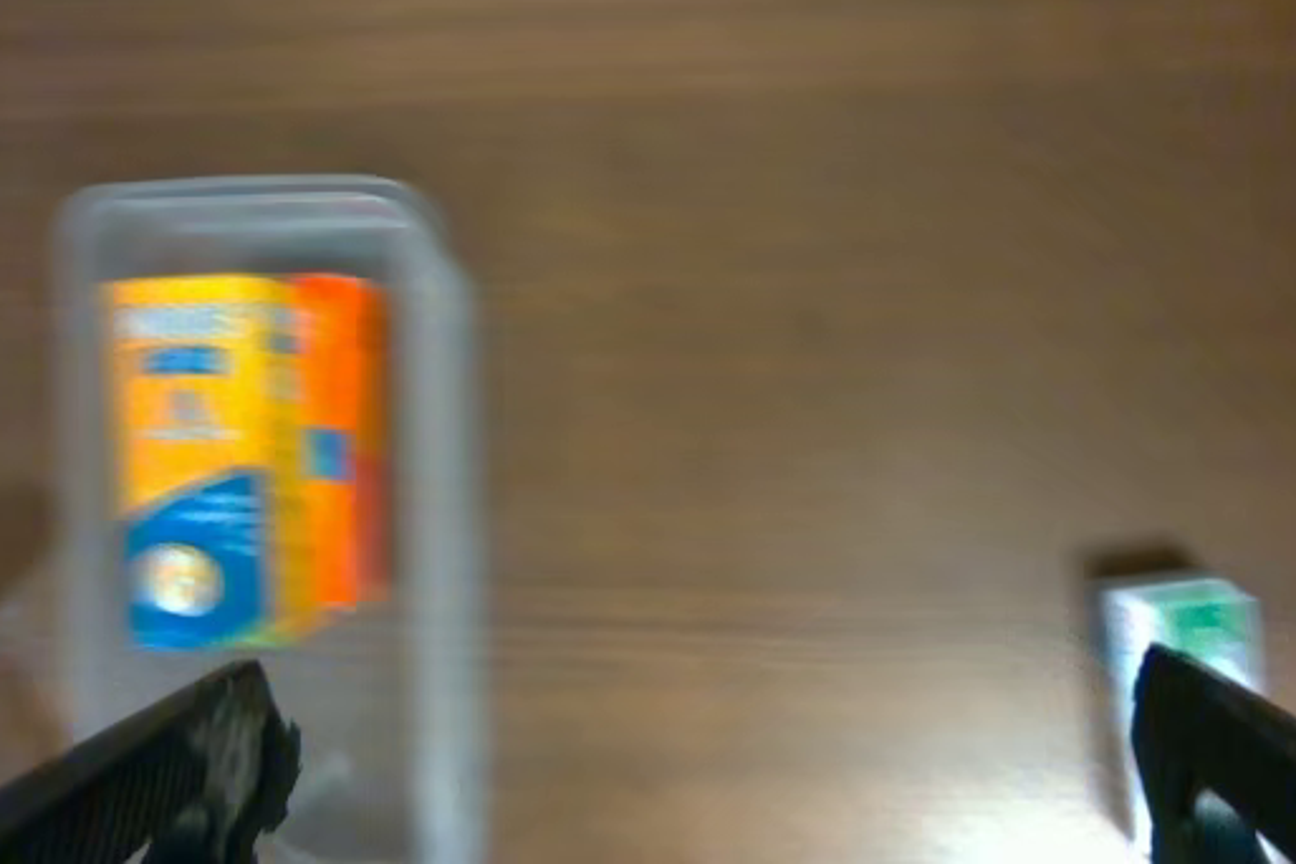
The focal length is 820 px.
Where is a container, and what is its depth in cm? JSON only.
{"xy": [380, 683], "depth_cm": 39.4}
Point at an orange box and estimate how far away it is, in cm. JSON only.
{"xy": [339, 299], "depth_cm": 35.0}
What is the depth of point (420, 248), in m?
0.396
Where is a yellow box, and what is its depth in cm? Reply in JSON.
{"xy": [205, 344], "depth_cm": 31.0}
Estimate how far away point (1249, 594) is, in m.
0.387
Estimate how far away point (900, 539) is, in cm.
39.1
